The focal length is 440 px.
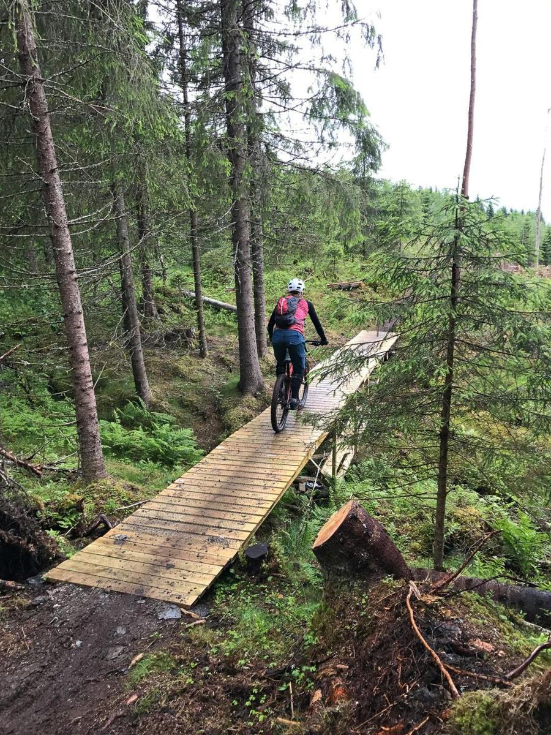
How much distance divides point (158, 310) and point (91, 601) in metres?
12.1

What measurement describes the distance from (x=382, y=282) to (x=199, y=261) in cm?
968

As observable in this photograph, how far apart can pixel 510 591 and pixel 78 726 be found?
379 centimetres

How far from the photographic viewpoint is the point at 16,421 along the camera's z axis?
8469mm

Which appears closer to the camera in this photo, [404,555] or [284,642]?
[284,642]

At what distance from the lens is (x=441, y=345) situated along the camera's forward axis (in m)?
3.77

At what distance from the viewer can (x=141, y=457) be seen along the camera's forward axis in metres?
8.52

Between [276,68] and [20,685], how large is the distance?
11243mm

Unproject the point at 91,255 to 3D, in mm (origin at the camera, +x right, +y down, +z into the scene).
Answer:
(-3950, -2399, 9445)

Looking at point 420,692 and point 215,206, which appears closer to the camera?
point 420,692

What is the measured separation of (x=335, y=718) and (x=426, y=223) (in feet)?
11.0

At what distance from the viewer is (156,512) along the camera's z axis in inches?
227

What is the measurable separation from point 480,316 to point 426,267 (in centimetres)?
59

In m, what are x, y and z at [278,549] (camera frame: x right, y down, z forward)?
(0.03, 2.11, 5.12)

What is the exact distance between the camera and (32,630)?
3.78 m

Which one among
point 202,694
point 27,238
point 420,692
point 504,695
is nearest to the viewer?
point 504,695

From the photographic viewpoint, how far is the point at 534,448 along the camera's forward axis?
374 cm

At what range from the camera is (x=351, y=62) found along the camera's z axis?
9.14 metres

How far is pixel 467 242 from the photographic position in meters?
3.34

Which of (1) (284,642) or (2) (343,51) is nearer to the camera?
(1) (284,642)

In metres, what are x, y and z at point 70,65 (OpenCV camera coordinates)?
(-2.87, -4.22, 6.14)

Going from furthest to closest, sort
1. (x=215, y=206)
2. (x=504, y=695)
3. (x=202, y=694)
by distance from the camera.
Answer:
(x=215, y=206) → (x=202, y=694) → (x=504, y=695)

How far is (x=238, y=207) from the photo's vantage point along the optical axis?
9.96 metres
